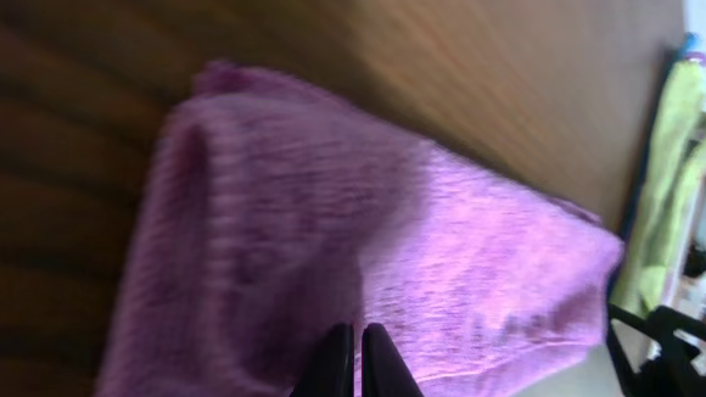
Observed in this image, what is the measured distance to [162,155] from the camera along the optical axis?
7.3 centimetres

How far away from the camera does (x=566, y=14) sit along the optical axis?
199mm

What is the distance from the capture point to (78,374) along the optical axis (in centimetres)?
7.2

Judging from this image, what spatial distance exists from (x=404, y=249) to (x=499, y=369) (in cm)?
10.8

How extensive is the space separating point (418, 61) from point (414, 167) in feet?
0.11

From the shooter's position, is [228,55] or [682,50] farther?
[682,50]

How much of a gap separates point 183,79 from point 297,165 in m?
0.03

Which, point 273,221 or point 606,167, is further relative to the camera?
point 606,167

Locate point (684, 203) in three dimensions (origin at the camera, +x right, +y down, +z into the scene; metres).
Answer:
(0.434, 0.007, 0.509)

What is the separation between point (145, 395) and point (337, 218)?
0.181ft

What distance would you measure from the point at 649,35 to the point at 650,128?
0.11 m

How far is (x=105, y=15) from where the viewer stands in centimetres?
6.5

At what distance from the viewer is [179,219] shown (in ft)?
0.25

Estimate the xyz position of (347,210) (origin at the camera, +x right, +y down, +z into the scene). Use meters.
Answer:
(-0.001, 0.003, 0.102)

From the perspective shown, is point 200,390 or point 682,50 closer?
point 200,390

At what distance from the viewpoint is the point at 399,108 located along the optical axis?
122 mm

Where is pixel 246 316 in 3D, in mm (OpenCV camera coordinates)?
(-23, 26, 87)

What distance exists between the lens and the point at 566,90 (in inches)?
8.68

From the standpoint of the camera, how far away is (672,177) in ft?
1.54

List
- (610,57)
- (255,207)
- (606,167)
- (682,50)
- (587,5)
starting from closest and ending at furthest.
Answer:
(255,207), (587,5), (610,57), (606,167), (682,50)

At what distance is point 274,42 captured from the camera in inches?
3.46

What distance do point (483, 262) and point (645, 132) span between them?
353 millimetres

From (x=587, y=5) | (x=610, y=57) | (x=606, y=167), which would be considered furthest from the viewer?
(x=606, y=167)
